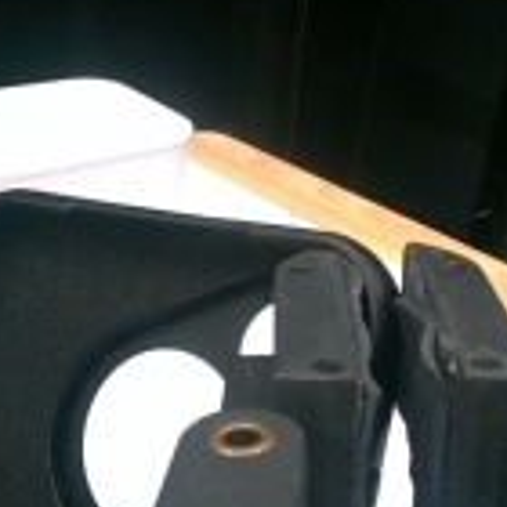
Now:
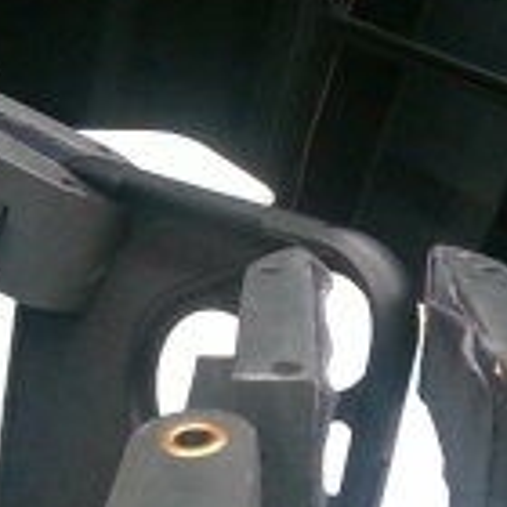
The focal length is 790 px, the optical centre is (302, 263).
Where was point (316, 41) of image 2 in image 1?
out of view
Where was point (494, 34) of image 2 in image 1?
out of view
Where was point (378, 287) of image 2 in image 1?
moved
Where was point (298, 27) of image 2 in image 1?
out of view
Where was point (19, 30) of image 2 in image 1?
out of view
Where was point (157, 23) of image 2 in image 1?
out of view
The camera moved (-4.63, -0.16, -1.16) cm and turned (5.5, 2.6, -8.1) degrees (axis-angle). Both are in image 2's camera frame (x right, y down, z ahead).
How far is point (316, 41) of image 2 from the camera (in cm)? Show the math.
Match in image 1: out of view, so can't triangulate
Estimated depth ≈ 145.6 cm
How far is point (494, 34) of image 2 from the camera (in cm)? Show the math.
Match in image 1: out of view, so can't triangulate
Estimated depth ≈ 151.3 cm
